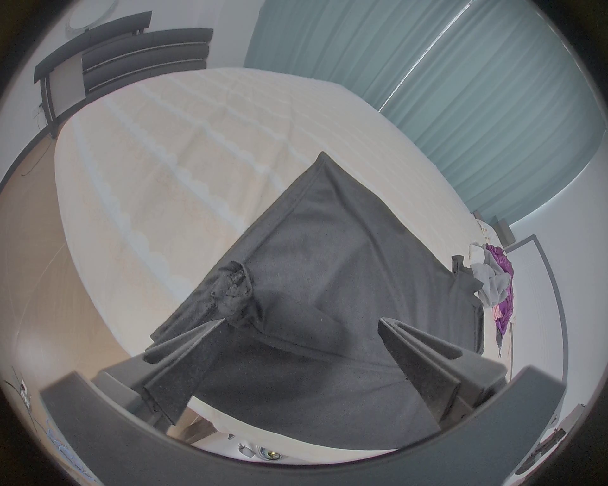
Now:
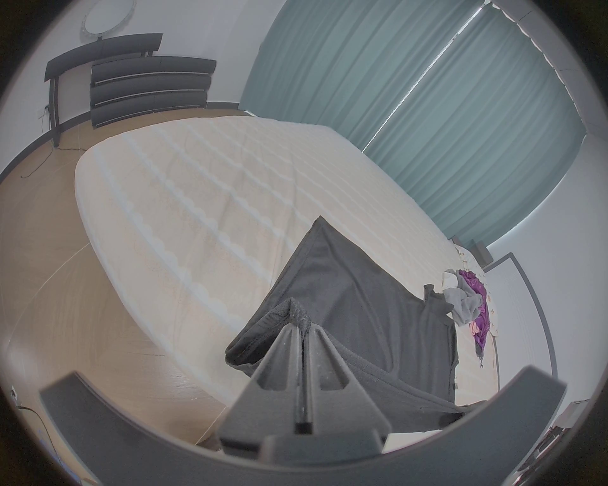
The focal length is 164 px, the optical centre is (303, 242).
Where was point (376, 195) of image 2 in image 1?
[394, 150]
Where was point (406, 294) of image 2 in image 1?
[436, 263]
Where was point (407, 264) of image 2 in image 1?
[433, 229]
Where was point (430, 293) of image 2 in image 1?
[459, 265]
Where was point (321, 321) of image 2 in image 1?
[317, 291]
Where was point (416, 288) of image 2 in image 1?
[445, 257]
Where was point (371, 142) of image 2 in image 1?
[387, 102]
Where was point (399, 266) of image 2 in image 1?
[425, 228]
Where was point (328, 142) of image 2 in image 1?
[338, 95]
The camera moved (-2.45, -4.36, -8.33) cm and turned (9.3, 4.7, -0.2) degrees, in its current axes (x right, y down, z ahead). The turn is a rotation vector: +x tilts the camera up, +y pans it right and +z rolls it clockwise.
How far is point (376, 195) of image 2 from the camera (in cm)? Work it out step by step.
In image 1: (394, 150)
Lens distortion: too large to triangulate
Depth by eye ≈ 66.2 cm
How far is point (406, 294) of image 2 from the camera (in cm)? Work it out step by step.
In image 1: (436, 263)
Lens distortion: too large to triangulate
Depth by eye ≈ 35.3 cm
